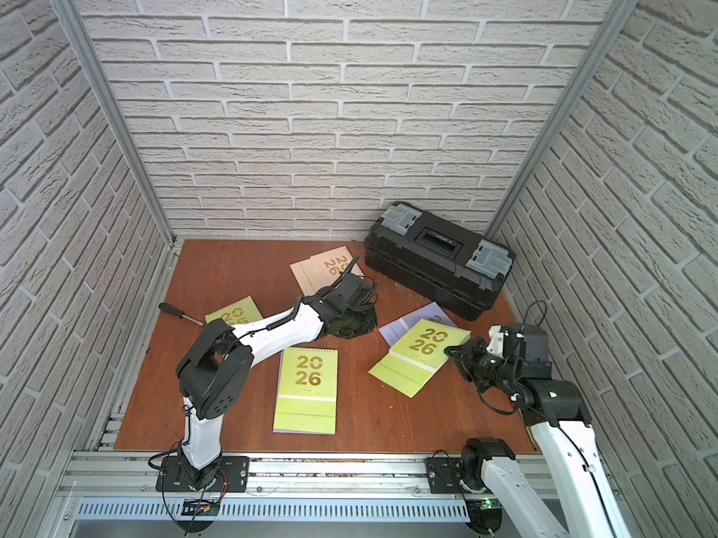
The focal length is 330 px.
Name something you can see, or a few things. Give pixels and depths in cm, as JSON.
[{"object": "black plastic toolbox", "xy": [459, 270], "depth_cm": 92.8}, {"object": "black handled screwdriver", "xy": [167, 307], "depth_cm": 103.0}]
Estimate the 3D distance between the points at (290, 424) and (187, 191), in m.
0.802
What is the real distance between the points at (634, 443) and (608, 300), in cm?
30.1
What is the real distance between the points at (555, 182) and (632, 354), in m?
0.486
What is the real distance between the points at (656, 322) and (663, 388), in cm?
12.5
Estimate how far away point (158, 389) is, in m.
0.883
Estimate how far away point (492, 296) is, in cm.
92.2
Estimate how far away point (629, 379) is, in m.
0.708
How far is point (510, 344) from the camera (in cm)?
57.3
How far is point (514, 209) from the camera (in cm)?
112.1
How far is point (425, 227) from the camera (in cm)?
102.4
